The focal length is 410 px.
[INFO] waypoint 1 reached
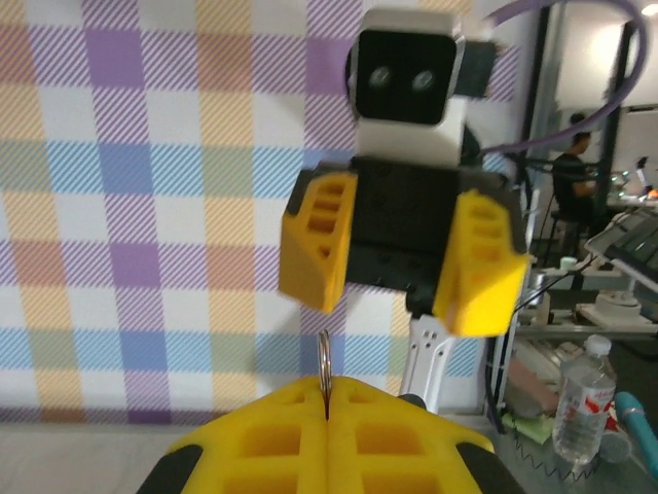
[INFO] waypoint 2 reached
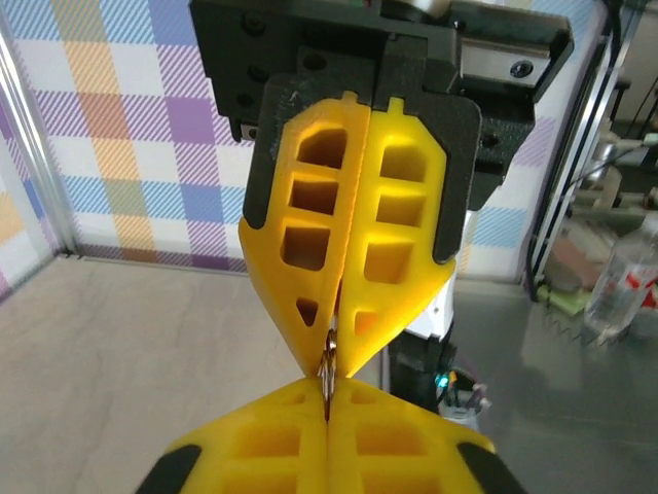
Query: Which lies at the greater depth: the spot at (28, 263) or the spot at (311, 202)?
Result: Of the spot at (28, 263) and the spot at (311, 202), the one with the larger depth is the spot at (28, 263).
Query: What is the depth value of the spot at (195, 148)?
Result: Seen from the camera, the spot at (195, 148) lies at a depth of 79.7 cm.
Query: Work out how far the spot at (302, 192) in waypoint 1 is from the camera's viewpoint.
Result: Along the camera's viewing axis, the spot at (302, 192) in waypoint 1 is 16.4 cm out.
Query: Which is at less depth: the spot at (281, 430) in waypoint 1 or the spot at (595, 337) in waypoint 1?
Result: For the spot at (281, 430) in waypoint 1 versus the spot at (595, 337) in waypoint 1, closer to the camera is the spot at (281, 430) in waypoint 1.
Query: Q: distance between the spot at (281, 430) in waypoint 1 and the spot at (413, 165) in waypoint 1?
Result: The straight-line distance between the spot at (281, 430) in waypoint 1 and the spot at (413, 165) in waypoint 1 is 14.4 cm.
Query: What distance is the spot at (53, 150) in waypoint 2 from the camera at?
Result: The camera sees the spot at (53, 150) in waypoint 2 at a depth of 83.5 cm.
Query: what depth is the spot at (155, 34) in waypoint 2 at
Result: The spot at (155, 34) in waypoint 2 is at a depth of 69.2 cm.
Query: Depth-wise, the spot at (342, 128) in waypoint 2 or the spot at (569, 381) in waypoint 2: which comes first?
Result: Of the two, the spot at (342, 128) in waypoint 2 and the spot at (569, 381) in waypoint 2, the one nearest the camera is the spot at (342, 128) in waypoint 2.
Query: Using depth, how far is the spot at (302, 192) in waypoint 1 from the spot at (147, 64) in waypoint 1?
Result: In the real scene, the spot at (302, 192) in waypoint 1 and the spot at (147, 64) in waypoint 1 are separated by 61.6 cm, point to point.
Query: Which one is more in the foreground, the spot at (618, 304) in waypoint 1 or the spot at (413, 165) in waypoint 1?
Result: When the spot at (618, 304) in waypoint 1 and the spot at (413, 165) in waypoint 1 are compared by distance to the camera, the closer is the spot at (413, 165) in waypoint 1.
